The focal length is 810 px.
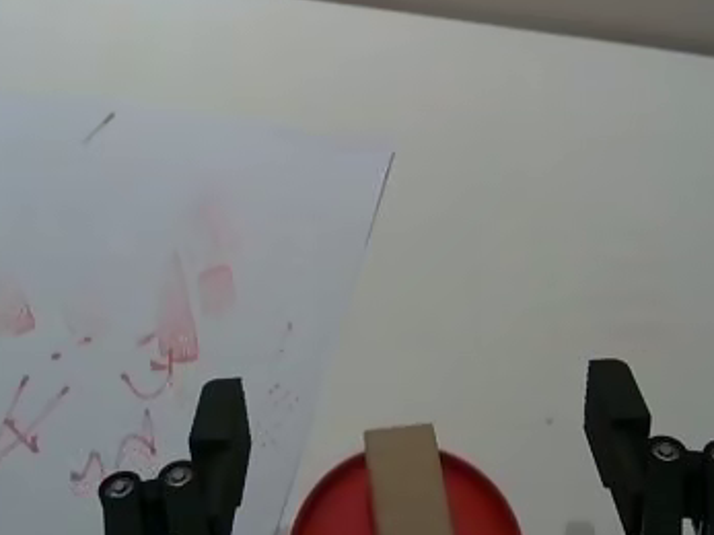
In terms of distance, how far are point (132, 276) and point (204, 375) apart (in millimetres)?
51

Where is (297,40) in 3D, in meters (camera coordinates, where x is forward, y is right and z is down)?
(0.388, -0.029, -0.111)

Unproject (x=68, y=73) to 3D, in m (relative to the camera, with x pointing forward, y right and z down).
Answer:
(0.370, -0.132, -0.089)

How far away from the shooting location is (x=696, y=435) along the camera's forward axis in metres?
0.260

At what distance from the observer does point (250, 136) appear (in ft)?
1.131

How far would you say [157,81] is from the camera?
0.366m

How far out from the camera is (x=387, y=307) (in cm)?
29.1

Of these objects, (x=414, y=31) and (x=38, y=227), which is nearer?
(x=38, y=227)

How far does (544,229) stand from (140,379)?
15.7 cm

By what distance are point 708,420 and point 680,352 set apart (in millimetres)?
26

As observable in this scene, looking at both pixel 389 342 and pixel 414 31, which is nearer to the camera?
pixel 389 342

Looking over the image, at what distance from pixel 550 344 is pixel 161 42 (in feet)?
0.771

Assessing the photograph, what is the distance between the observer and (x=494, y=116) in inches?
13.90

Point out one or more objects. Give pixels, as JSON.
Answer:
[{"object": "stamp", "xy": [408, 490]}]

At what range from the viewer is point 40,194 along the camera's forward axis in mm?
325

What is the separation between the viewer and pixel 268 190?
12.83 inches

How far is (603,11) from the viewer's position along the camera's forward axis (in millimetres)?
402

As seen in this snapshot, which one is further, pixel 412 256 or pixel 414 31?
pixel 414 31
